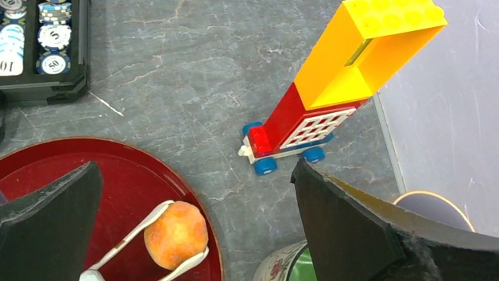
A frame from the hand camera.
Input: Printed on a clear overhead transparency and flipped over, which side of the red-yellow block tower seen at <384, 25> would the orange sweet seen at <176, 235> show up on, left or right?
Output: right
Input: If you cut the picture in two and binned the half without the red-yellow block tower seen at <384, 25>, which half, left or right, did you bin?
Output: left
